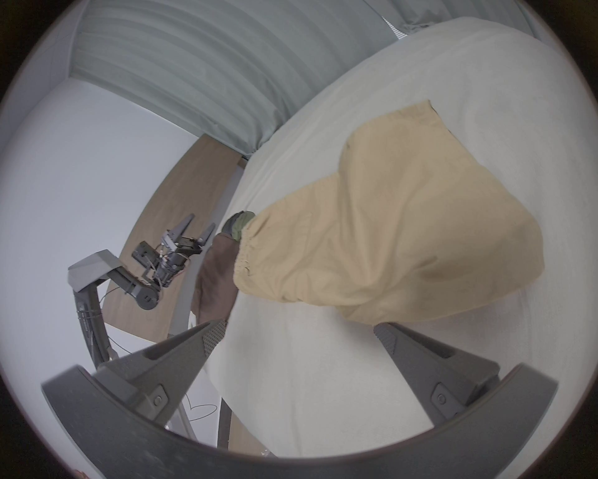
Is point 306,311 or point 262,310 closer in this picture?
point 306,311

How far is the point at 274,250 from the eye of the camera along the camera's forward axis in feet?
0.943

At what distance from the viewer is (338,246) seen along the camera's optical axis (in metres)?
0.197

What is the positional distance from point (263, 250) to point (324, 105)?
676 millimetres

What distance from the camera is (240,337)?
0.317 m

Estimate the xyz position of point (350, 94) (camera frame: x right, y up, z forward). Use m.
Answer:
(0.184, 0.511, 0.431)

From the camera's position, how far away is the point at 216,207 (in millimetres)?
1054

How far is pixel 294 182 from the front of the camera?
425mm

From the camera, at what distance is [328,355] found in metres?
0.168

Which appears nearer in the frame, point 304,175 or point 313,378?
point 313,378

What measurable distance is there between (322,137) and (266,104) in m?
0.853

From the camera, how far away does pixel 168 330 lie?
0.650 meters

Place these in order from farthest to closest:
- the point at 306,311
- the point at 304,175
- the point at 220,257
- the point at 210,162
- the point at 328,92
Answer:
the point at 210,162, the point at 328,92, the point at 220,257, the point at 304,175, the point at 306,311

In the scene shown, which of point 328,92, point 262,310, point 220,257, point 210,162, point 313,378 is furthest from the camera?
point 210,162

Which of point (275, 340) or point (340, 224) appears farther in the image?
point (275, 340)

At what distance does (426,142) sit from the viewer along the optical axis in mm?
146

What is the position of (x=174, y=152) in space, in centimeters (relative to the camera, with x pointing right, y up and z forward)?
(-94.1, 66.7, 94.8)

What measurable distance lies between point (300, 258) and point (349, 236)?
0.081 metres

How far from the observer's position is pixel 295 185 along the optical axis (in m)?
0.415

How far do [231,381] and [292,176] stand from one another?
546 millimetres

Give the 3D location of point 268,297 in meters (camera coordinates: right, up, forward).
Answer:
(-0.048, -0.093, 0.255)

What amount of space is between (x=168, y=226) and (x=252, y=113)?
38.46 inches

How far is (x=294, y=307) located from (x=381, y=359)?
14.9 cm
